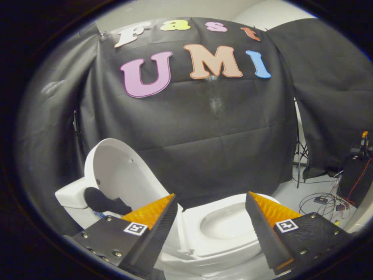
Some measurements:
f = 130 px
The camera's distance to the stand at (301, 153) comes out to 0.942 meters.
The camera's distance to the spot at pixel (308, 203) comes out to 0.537 meters.
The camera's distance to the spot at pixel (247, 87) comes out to 0.695 meters.
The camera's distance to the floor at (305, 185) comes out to 0.770 meters.
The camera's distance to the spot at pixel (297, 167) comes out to 1.018 meters.
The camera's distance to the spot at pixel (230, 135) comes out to 0.689 meters.
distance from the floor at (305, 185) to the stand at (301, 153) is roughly 0.390 meters
